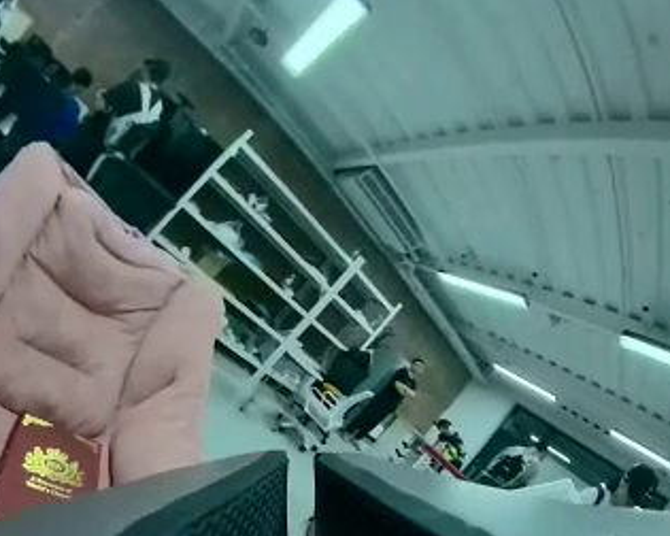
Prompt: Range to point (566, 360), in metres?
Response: 3.779m

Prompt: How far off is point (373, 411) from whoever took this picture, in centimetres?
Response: 420.1cm

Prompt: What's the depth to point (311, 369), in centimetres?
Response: 350.1cm

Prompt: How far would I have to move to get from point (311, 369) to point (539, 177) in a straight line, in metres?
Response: 2.852m

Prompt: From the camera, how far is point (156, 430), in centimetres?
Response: 52.4cm

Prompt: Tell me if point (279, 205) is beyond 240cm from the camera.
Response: yes

